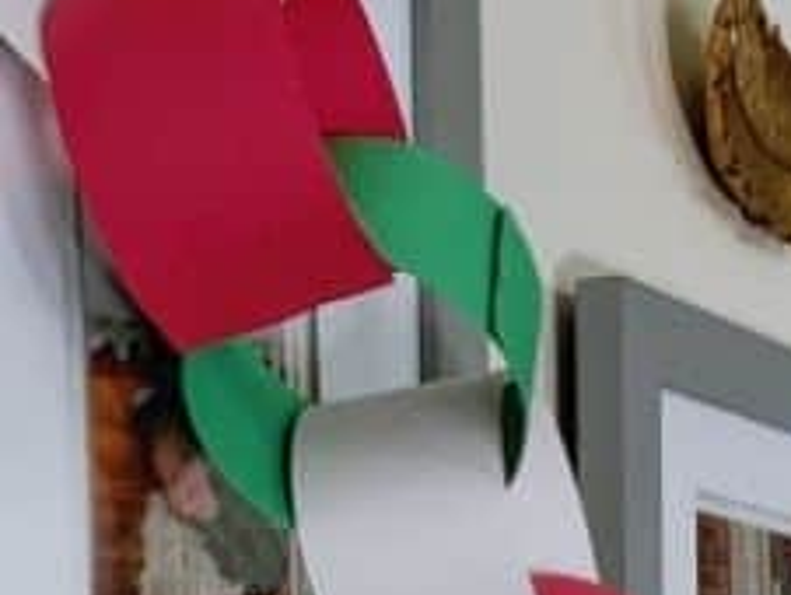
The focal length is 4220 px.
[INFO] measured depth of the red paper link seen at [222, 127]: 0.841 m
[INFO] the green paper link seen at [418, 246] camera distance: 0.883 m
